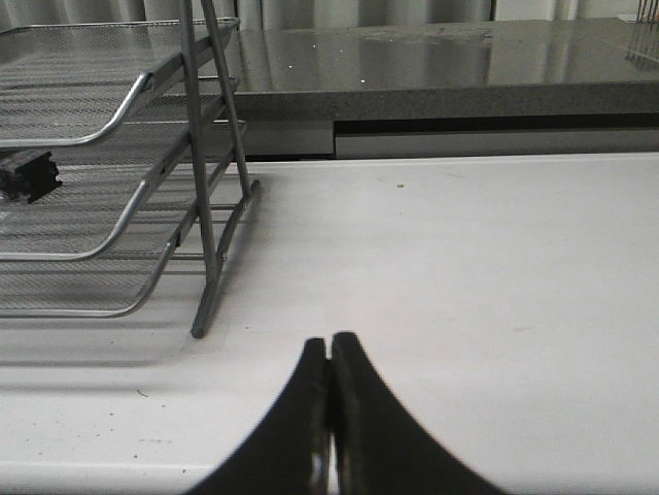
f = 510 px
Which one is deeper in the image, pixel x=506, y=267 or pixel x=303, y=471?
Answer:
pixel x=506, y=267
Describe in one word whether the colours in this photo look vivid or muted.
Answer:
Muted
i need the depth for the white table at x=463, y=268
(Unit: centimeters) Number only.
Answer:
45.9
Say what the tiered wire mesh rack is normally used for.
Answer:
Holding papers or small items
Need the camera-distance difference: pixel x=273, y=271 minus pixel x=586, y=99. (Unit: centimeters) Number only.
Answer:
-17.4
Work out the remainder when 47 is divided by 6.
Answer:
5
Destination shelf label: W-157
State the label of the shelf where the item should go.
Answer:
The item should go to shelf W-157.
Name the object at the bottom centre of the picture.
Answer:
Black gripper fingers
